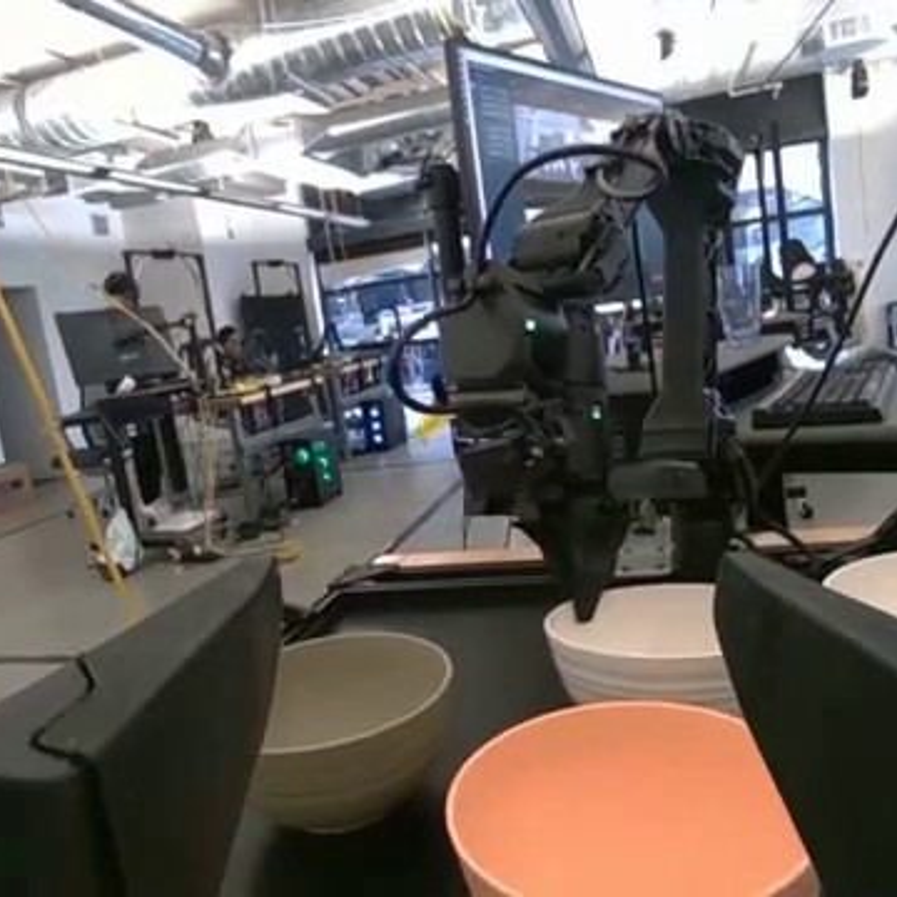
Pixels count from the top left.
[request] Which horizontal direction in the frame leads the light beige-grey bowl near (x=370, y=756) to the salmon-orange bowl near (x=614, y=798)?
(A) right
(B) left
[reply] (A) right
[request] In the image, which vertical direction moves the gripper away from the light beige-grey bowl near (x=370, y=756)?
(A) up
(B) down
[reply] (A) up
[request] Will the fingertips stop short of the salmon-orange bowl near (x=614, y=798) if the gripper is pushed forward 90 millimeters?
(A) Yes
(B) No
[reply] (A) Yes
[request] Quick check: if the gripper pushes 600 millimeters straight ahead, do the fingertips go beyond the light beige-grey bowl near (x=370, y=756)?
(A) Yes
(B) No
[reply] (A) Yes
